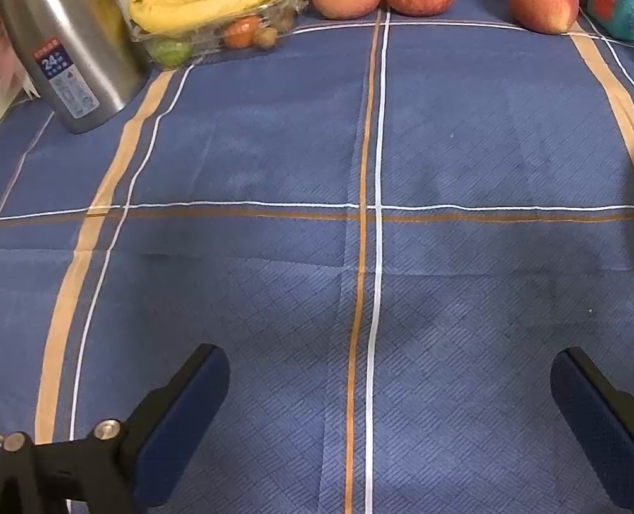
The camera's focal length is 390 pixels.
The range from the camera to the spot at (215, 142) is 295 mm.
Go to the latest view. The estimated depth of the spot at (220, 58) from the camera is 355 mm.
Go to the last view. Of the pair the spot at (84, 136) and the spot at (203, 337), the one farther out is the spot at (84, 136).
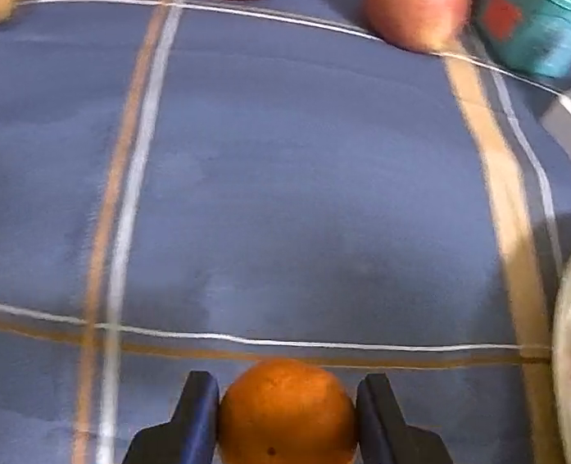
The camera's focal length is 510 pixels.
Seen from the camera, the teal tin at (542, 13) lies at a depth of 316 mm.
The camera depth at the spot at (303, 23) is 324 mm.
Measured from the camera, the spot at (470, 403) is 207 mm away.
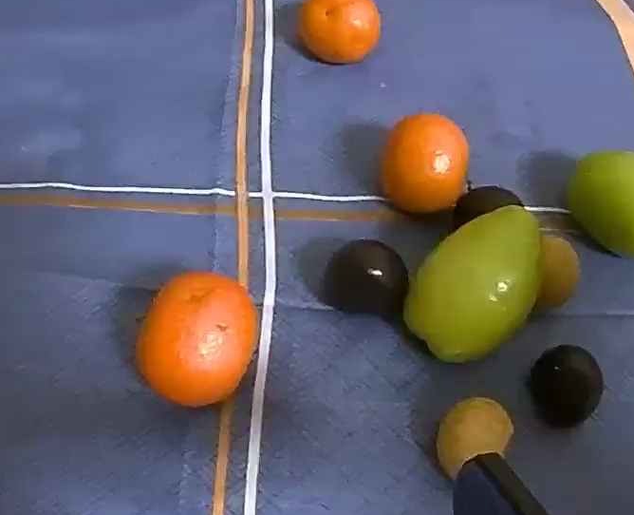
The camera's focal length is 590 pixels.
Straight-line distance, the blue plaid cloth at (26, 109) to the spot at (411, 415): 208 mm.
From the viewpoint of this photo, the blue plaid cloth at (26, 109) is 236 mm away.
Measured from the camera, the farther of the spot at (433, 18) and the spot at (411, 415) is the spot at (433, 18).
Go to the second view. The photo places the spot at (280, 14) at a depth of 325 mm.
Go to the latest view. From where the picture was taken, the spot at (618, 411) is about 187 mm away.
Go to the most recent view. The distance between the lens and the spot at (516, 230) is 175 mm.
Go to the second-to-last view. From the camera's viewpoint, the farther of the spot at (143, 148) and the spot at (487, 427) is the spot at (143, 148).
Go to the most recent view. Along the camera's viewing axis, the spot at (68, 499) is 161 mm out.
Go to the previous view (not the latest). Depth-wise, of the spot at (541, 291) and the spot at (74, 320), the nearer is the spot at (74, 320).
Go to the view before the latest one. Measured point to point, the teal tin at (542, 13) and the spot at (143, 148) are 300 mm apart.
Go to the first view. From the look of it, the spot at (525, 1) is 268 mm from the camera.
